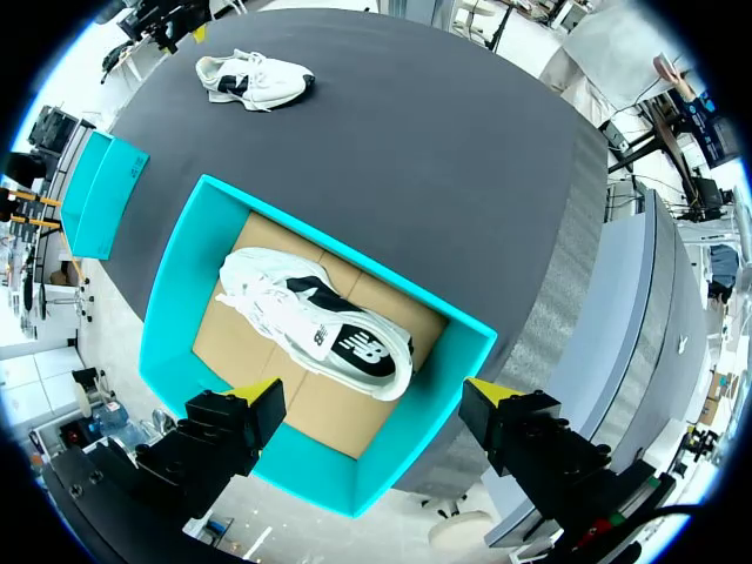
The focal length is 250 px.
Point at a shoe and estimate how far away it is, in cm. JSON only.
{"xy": [283, 293], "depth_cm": 26.2}
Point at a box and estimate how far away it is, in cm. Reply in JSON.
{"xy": [343, 484], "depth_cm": 27.8}
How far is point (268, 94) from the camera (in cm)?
32.0
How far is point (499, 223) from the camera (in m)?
0.36
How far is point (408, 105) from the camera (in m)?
0.36
